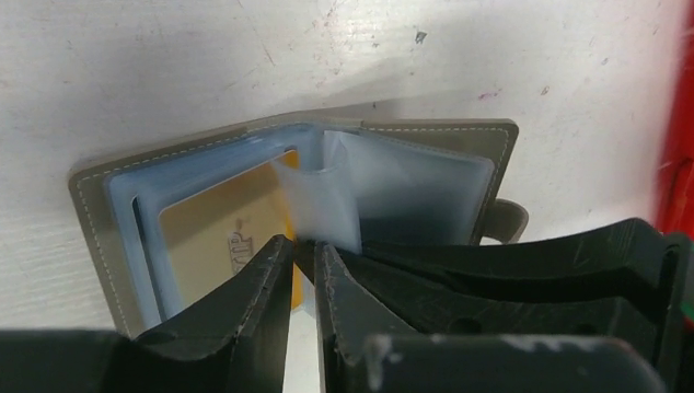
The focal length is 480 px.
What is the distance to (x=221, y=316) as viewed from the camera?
8.3 centimetres

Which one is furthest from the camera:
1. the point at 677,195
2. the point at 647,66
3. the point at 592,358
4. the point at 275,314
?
the point at 677,195

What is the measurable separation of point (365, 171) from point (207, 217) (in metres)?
0.062

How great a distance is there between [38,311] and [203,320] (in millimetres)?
115

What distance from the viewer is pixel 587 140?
0.960 feet

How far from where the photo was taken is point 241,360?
0.067m

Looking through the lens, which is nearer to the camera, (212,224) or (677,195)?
(212,224)

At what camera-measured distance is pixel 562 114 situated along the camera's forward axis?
0.864 feet

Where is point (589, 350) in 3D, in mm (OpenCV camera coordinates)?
(17, 11, 33)

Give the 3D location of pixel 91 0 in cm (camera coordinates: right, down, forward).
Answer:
(-6.6, -5.1, 11.8)

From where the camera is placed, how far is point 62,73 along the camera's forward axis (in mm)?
123

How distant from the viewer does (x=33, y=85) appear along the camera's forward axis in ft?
0.397

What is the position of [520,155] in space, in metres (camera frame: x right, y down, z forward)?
(0.094, -0.022, 0.265)

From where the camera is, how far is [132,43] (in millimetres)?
129

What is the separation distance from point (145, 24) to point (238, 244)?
86 mm

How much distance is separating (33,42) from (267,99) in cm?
7.1

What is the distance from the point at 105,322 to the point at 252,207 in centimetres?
7.3

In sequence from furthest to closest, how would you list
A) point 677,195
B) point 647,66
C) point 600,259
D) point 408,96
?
point 677,195, point 647,66, point 408,96, point 600,259

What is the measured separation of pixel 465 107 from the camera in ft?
0.716

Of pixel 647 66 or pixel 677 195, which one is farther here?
pixel 677 195

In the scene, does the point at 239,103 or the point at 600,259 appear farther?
the point at 239,103

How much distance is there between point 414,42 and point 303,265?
96 mm

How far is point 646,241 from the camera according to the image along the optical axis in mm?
132
